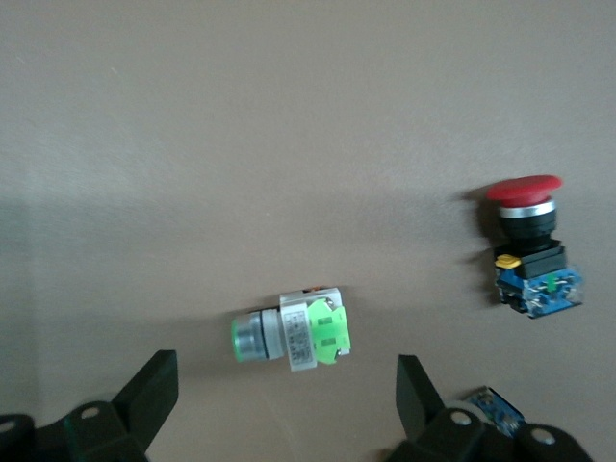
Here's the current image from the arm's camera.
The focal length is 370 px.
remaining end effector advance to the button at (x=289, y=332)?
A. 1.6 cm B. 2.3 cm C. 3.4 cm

C

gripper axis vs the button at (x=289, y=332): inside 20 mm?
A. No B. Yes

B

